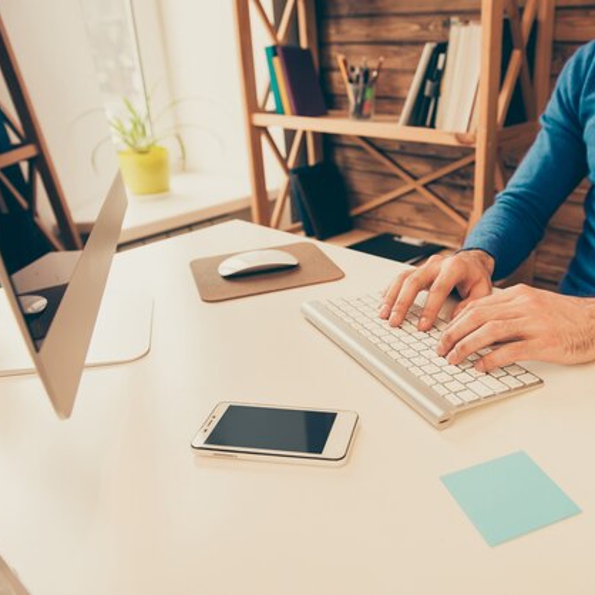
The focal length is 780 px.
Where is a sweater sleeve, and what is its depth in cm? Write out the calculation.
Location: (537, 180)
Edges: (494, 276), (585, 46)
Apparent span = √((585 - 494)² + (276 - 46)²) = 247 px
Real span ≈ 37.1 cm
Distance from the camera = focal length · real span / apparent span = 780 · 37.1 / 247 = 117.2 cm
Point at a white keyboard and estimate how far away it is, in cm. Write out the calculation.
Location: (413, 357)
Edges: (302, 306), (521, 392)
Apparent span = √((521 - 302)² + (392 - 306)²) = 235 px
Real span ≈ 21.7 cm
Distance from the camera = focal length · real span / apparent span = 780 · 21.7 / 235 = 72.0 cm
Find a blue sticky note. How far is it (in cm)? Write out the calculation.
Location: (508, 497)
Edges: (444, 484), (580, 508)
Apparent span = √((580 - 444)² + (508 - 484)²) = 138 px
Real span ≈ 10.1 cm
Distance from the camera = focal length · real span / apparent span = 780 · 10.1 / 138 = 57.1 cm
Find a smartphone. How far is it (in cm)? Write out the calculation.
Location: (276, 433)
Edges: (197, 432), (353, 436)
Apparent span = √((353 - 197)² + (436 - 432)²) = 156 px
Real span ≈ 12.7 cm
Distance from the camera = focal length · real span / apparent span = 780 · 12.7 / 156 = 63.5 cm
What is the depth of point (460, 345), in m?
0.722
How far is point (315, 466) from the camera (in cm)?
60.9
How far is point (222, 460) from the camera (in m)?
0.618
